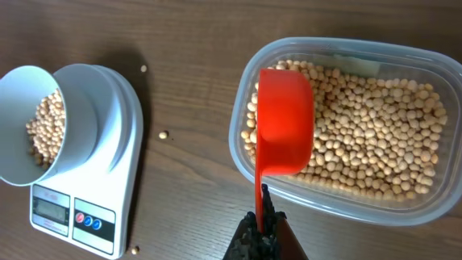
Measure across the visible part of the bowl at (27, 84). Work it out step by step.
Real size ~ 10.7 cm
Edge pixels: (48, 73), (48, 177)
Size in pixels = 177 - 73 = 104 px
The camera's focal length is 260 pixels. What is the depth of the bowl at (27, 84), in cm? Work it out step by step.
Distance from the camera = focal length * real size / size in pixels = 260 * 10.7 / 104 = 26.8 cm
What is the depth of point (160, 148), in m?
0.308
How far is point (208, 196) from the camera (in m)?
0.287
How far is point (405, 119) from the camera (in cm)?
19.8
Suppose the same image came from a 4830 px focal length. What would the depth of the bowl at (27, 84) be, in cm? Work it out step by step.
Distance from the camera = focal length * real size / size in pixels = 4830 * 10.7 / 104 = 496.9 cm
